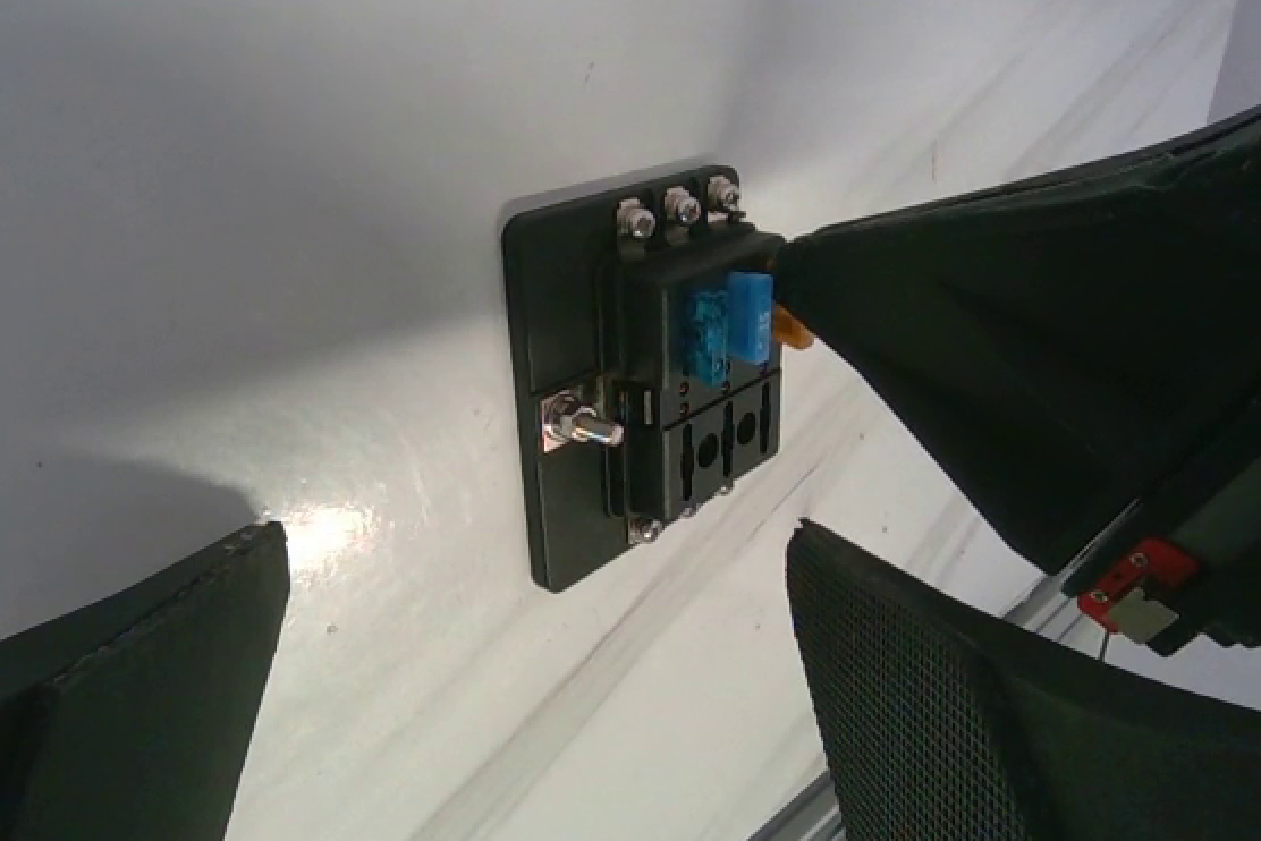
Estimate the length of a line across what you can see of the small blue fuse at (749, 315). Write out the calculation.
Actual size ≈ 1.9 cm
Opposite edges: (749, 273), (749, 363)
Size in pixels = 363 − 273 = 90 px
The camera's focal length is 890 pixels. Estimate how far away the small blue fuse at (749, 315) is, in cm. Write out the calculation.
Depth = focal length × actual size / size in pixels = 890 × 1.9 / 90 = 18.8 cm
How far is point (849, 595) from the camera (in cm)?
12.0
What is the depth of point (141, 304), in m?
0.128
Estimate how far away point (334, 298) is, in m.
0.149
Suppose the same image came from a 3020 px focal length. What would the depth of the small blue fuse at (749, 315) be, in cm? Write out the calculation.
Depth = focal length × actual size / size in pixels = 3020 × 1.9 / 90 = 63.8 cm
